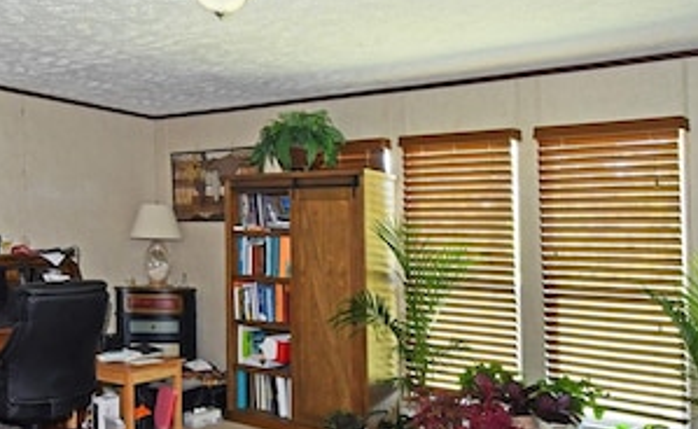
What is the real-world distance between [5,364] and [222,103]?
9.00ft

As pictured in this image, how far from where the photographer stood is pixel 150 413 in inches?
175

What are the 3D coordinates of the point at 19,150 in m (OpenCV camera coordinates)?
(-2.48, -0.47, 5.09)

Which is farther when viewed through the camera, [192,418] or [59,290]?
[192,418]

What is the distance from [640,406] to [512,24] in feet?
7.29

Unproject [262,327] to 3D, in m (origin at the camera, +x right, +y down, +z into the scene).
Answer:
(-0.65, 0.85, 5.03)

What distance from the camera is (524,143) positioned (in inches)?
173

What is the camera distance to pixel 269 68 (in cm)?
445

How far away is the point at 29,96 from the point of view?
519 centimetres

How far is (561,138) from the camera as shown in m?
4.22

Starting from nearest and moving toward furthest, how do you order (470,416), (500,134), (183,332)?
(470,416), (500,134), (183,332)

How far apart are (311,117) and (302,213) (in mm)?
646

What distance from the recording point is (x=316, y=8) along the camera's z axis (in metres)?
3.30

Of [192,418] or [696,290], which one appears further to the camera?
[192,418]

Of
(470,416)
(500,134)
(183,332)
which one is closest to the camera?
(470,416)

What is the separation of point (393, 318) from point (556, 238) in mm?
1168

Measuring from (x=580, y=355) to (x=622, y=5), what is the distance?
199 cm

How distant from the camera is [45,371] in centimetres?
373

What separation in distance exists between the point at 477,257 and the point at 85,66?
9.17 feet

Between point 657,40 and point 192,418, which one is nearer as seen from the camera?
point 657,40

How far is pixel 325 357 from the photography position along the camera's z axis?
4.53 metres

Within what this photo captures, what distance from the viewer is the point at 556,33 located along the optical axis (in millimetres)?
3699

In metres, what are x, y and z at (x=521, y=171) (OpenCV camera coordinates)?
(1.07, -0.26, 4.39)
